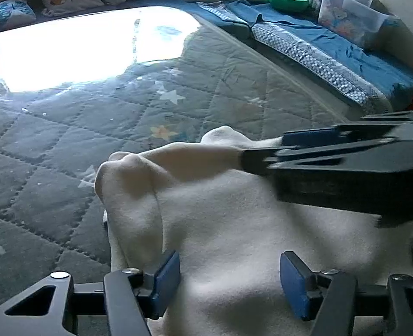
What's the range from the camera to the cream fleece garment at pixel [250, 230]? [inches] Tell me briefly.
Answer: 7.4 in or so.
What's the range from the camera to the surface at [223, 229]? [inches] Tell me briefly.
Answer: 7.3 in or so.
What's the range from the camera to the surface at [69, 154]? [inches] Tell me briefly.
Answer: 9.3 in or so.
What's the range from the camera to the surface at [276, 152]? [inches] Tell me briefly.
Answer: 7.3 in or so.
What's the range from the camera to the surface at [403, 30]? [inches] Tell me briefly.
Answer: 61.2 in or so.
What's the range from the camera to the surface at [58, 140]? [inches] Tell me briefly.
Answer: 9.7 in or so.
